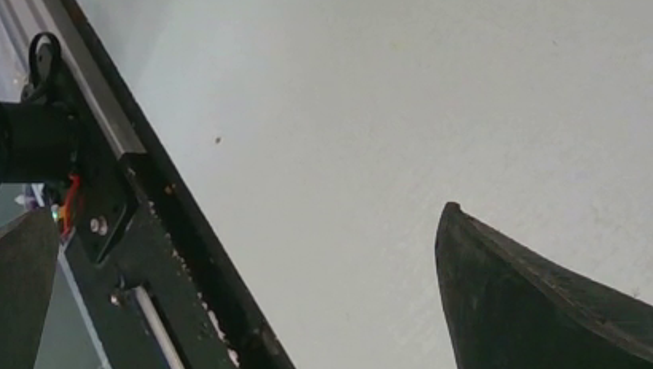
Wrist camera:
point (156, 161) z-depth (cm): 48.2
distance from camera to point (80, 78) (cm): 52.8
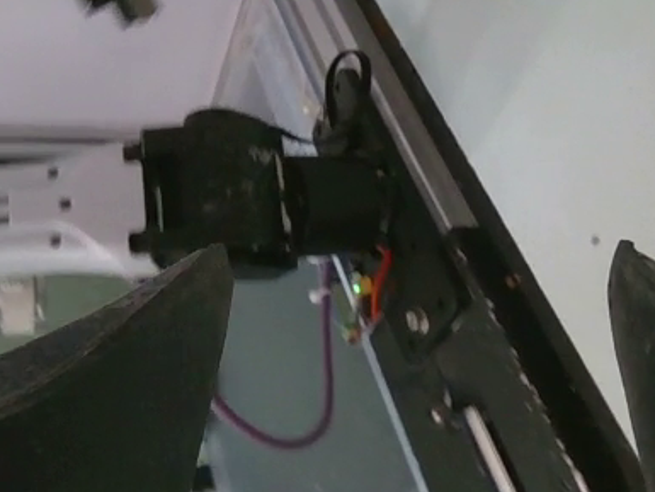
point (443, 445) z-depth (cm): 42.0
distance from camera to point (380, 215) (cm): 44.3
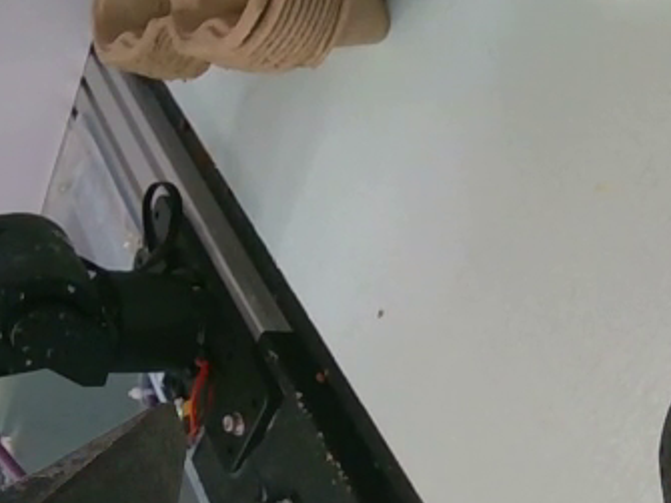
point (213, 129) z-depth (cm): 58.3
distance from camera to point (131, 45) (cm): 48.8
